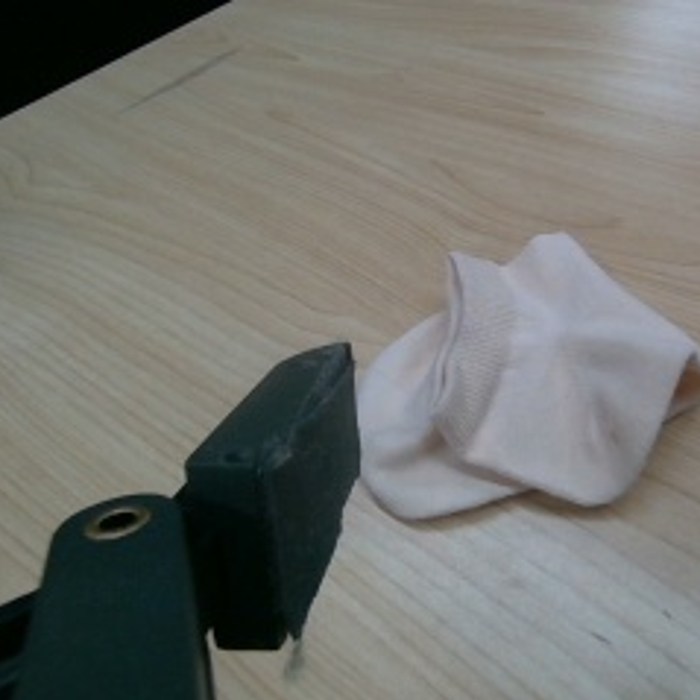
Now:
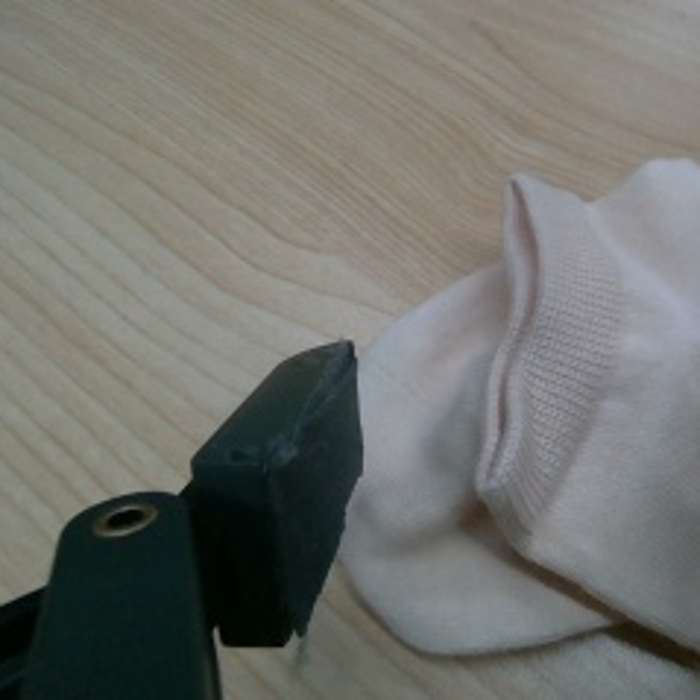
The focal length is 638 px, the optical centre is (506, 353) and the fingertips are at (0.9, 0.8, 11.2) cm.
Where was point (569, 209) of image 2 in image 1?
[486, 269]
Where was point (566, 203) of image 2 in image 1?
[484, 266]
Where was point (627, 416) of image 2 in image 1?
[519, 377]
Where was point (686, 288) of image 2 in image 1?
[555, 305]
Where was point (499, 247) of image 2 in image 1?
[446, 297]
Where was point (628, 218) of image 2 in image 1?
[525, 271]
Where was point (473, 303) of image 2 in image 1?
[434, 332]
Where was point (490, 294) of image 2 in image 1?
[441, 323]
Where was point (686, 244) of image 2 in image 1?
[557, 281]
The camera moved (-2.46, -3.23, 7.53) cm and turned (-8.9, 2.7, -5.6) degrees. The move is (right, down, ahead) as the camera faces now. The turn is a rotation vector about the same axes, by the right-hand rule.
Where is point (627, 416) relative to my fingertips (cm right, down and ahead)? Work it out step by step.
In image 1: (519, 377)
Lens distortion: small
Without the rotation = (519, 377) rotated by (8.9, -2.7, 5.6) degrees = (491, 277)
Disparity in y = 277 - 416 = -139 px
Pixels from centre = 277 - 353 = -76 px
Depth = (focal length * move down - pixels from centre * move ahead) / disparity = (638 * (-3.23) - (-76) * 7.53) / (-139) = (-2060.74 - (-572.28)) / (-139) = -1488.46 / (-139) = 10.7 cm
Right of the camera = (x - centre x) * depth / focal length = (627 - 506) * 10.7 / 638 = 2.0 cm
Down from the camera = (y - centre y) * depth / focal length = (416 - 353) * 10.7 / 638 = 1.1 cm
From the fingertips = (right, down, depth) - fingertips = (2.0, 1.1, 10.7) - (0.9, 0.8, 11.2) = (1.1, 0.3, -0.5) cm
Would the fingertips close on that exact spot? yes
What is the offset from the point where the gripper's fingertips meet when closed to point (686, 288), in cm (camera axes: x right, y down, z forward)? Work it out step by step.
In image 1: (555, 305)
Lens distortion: small
Without the rotation = (555, 305) rotated by (8.9, -2.7, 5.6) degrees = (535, 207)
Disparity in x = 535 - 686 = -151 px
Pixels from centre = 535 - 506 = 29 px
Depth = (focal length * move right - pixels from centre * move ahead) / disparity = (638 * (-2.46) - 29 * 7.53) / (-151) = (-1569.48 - 218.37) / (-151) = -1787.85 / (-151) = 11.8 cm
Right of the camera = (x - centre x) * depth / focal length = (686 - 506) * 11.8 / 638 = 3.3 cm
Down from the camera = (y - centre y) * depth / focal length = (288 - 353) * 11.8 / 638 = -1.2 cm
From the fingertips = (right, down, depth) - fingertips = (3.3, -1.2, 11.8) - (0.9, 0.8, 11.2) = (2.4, -2.0, 0.6) cm
Would the fingertips close on that exact spot? maybe
